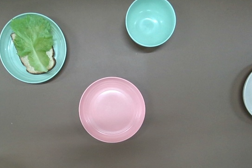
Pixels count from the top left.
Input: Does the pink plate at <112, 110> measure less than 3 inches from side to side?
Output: no
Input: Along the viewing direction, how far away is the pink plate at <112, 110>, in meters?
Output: ~0.554 meters
